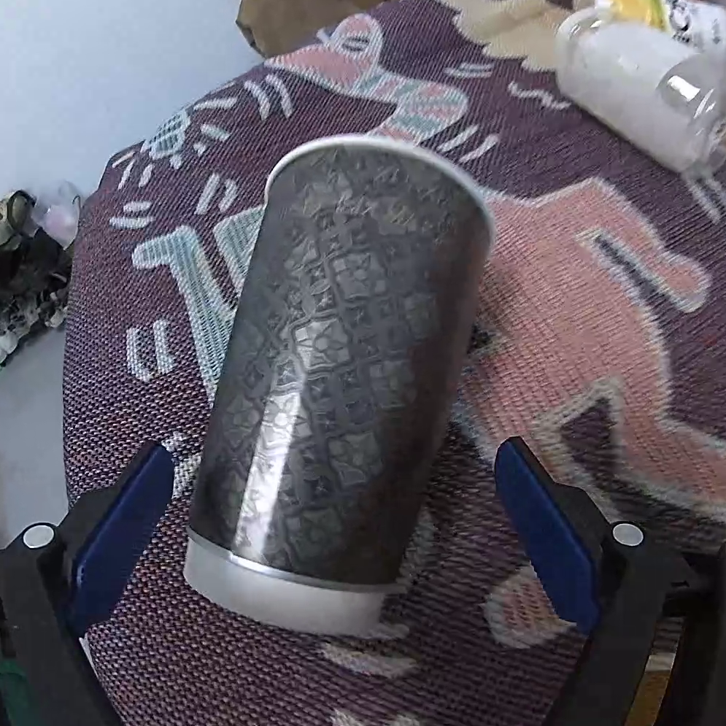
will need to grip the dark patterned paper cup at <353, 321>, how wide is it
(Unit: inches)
Approx. 2.5 in
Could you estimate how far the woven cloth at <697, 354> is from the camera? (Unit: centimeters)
Approx. 13.4 cm
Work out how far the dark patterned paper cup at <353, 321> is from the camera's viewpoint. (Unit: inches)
Approx. 4.4 in
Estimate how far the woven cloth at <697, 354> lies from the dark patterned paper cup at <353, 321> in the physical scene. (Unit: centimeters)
Approx. 14.2 cm
